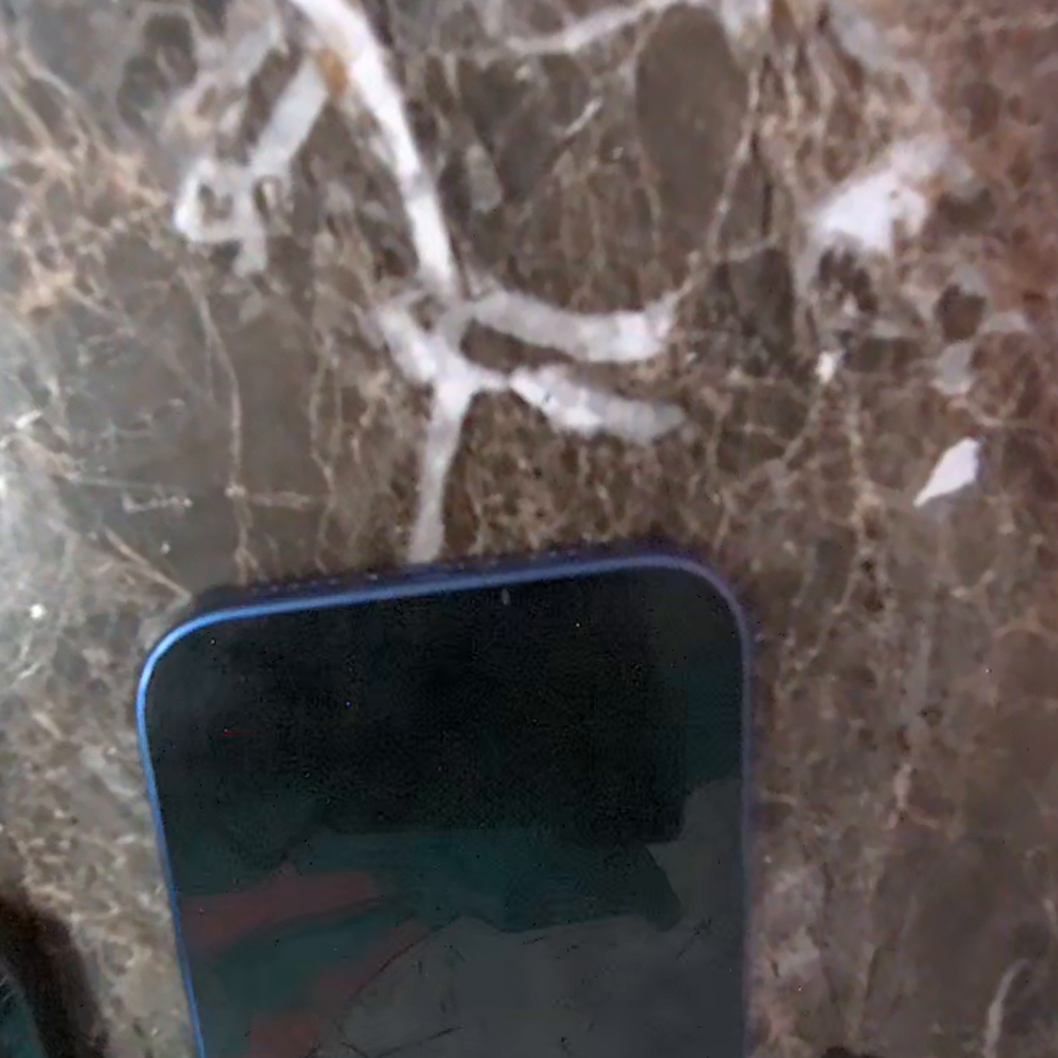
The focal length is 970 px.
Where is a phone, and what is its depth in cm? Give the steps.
Position in the image: (445, 760)
Edges: (186, 976), (744, 976)
Size in pixels = 744 - 186 = 558 px
Actual size ≈ 7.1 cm
Depth = focal length · actual size / size in pixels = 970 · 7.1 / 558 = 12.3 cm
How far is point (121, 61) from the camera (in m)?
0.097
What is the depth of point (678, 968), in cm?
12.4
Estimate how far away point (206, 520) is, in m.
0.112
